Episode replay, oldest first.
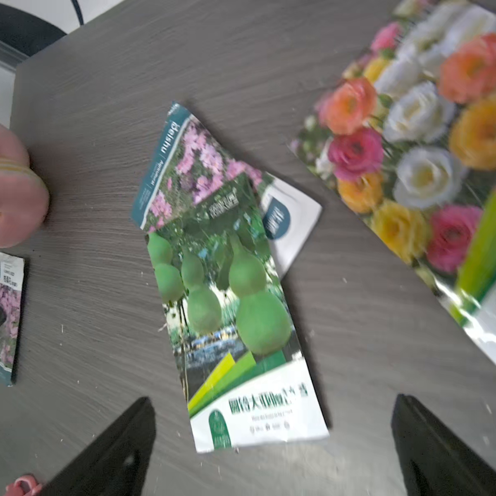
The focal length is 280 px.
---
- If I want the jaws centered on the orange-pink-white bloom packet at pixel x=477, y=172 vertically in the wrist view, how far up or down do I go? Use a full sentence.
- In the tool frame, the up-or-down offset from the tool line to the orange-pink-white bloom packet at pixel x=477, y=172 is 5.8 centimetres up.
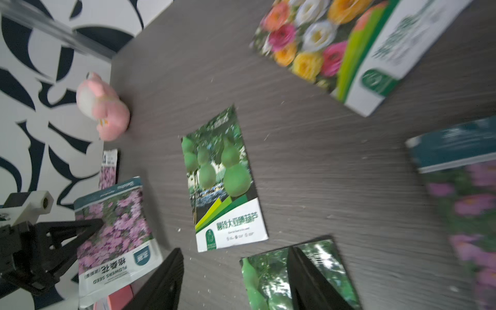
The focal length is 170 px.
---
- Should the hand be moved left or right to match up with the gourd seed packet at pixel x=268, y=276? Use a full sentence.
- The gourd seed packet at pixel x=268, y=276 is positioned to the gripper's right.
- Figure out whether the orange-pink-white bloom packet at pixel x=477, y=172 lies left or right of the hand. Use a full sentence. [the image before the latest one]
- Aligning the TCP with the orange-pink-white bloom packet at pixel x=477, y=172 requires a shift to the right.
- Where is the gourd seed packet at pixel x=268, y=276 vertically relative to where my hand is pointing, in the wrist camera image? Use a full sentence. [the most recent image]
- The gripper's vertical error to the gourd seed packet at pixel x=268, y=276, expressed in its own frame, is 11.2 centimetres down.
